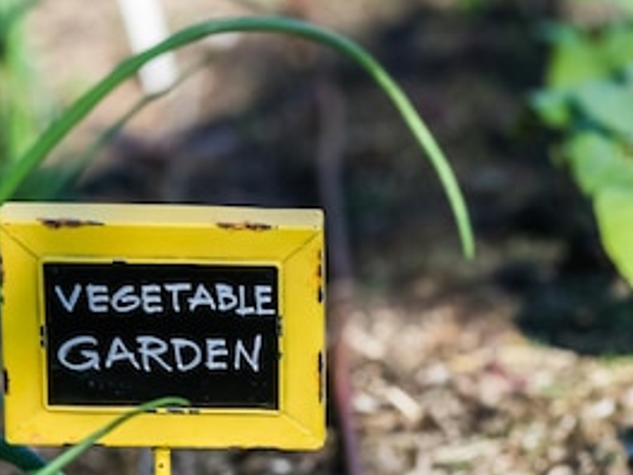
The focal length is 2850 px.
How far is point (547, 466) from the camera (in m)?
1.126
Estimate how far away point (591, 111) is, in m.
1.151
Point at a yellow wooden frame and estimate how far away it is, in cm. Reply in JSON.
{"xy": [164, 248], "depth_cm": 87.5}
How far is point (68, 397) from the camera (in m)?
0.893
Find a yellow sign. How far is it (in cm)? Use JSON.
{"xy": [164, 325], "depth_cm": 88.4}
